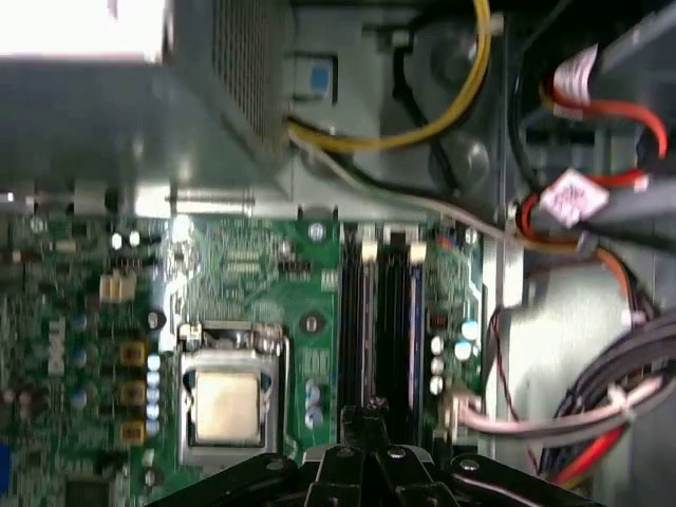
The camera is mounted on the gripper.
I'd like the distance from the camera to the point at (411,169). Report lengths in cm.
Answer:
21 cm
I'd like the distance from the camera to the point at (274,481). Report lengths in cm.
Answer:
9 cm
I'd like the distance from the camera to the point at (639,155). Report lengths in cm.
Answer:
13 cm
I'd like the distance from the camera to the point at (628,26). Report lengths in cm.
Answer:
13 cm
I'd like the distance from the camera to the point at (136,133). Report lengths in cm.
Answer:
9 cm
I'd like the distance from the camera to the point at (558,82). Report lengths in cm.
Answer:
15 cm
